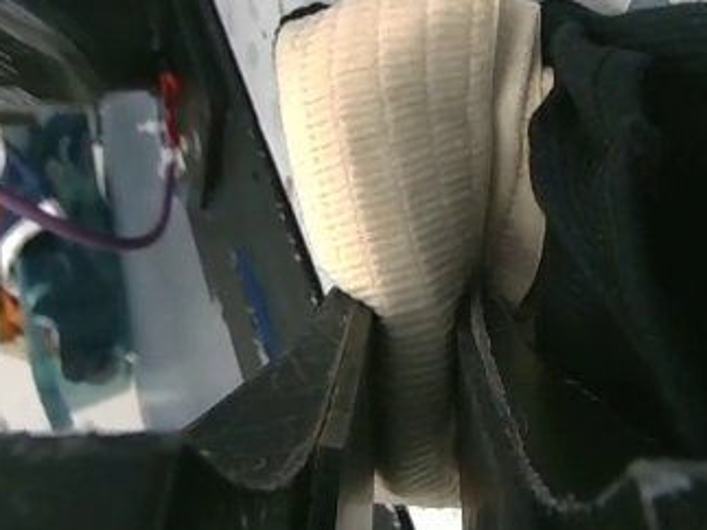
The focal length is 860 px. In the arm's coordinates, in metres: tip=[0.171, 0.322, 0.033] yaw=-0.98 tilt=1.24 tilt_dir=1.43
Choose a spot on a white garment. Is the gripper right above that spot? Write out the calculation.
White garment: at (412, 86)
Spot straight below the gripper: (536, 275)
Offset right in the image ≈ 0.021 m (measured parallel to the ground, though from here the point appears left of the landing spot)
Offset up in the image ≈ 0.037 m
Image right, in the arm's axes = (cos(yaw), sin(yaw)) = (cos(-0.98), sin(-0.98)) = (0.557, -0.830)
Image up, in the arm's axes = (-sin(yaw), cos(yaw)) = (0.830, 0.557)
Move = offset right * image right + offset up * image up = 0.021 * (0.557, -0.830) + 0.037 * (0.830, 0.557) = (0.042, 0.003) m
New position = tip + move = (0.171, 0.322) + (0.042, 0.003) = (0.213, 0.325) m
Distance to move = sqrt(0.042^2 + 0.003^2) = 0.042 m
Lined up (within 0.02 m)? 0.042 >= 0.02, so no
